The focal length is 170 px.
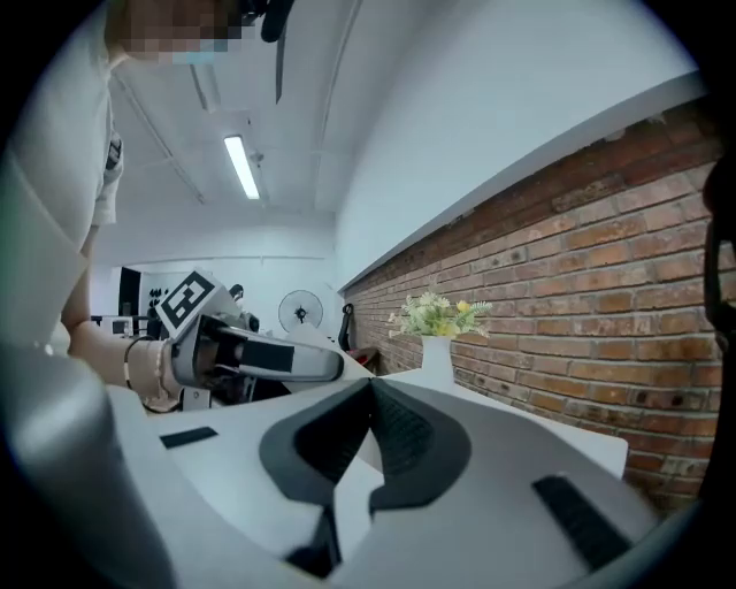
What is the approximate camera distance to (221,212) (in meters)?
2.820

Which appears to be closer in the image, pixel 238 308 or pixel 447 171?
pixel 238 308

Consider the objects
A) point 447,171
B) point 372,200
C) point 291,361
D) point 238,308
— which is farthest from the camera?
point 372,200

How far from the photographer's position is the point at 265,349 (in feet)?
0.393

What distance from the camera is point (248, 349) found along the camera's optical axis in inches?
4.61

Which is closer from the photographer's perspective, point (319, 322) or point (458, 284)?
point (458, 284)

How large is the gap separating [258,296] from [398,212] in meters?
3.040

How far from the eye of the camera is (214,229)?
9.034 feet

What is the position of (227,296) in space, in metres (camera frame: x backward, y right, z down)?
(-0.140, -0.139, 0.003)

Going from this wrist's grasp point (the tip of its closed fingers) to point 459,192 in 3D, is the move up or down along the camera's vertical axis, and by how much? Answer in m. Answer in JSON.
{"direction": "up", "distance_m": 0.430}

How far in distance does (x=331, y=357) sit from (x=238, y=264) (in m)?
3.795

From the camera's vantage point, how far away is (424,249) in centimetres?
99.0

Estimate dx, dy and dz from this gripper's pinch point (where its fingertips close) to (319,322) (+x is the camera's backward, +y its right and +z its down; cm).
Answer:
(-298.6, -94.2, 48.3)

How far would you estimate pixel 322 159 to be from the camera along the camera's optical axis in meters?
2.065

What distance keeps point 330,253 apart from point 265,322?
1.851m

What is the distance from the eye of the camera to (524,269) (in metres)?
0.461

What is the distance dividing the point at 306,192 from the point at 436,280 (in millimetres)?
3153

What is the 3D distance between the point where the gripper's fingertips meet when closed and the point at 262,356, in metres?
0.077

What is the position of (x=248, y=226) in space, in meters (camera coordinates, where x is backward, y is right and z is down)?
(-3.006, -2.497, -1.385)

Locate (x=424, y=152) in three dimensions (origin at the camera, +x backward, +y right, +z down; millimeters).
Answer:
(-710, 271, -708)

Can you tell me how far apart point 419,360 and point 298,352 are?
1057 mm

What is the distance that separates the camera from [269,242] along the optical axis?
3114 millimetres

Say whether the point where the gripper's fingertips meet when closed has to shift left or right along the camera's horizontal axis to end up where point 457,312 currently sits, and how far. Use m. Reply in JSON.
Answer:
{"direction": "right", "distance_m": 0.218}

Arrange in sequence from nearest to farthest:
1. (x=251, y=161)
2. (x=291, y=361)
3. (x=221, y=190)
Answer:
(x=291, y=361)
(x=251, y=161)
(x=221, y=190)

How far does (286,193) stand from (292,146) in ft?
3.749

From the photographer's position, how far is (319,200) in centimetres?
307.3

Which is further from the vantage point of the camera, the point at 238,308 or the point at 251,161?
the point at 251,161
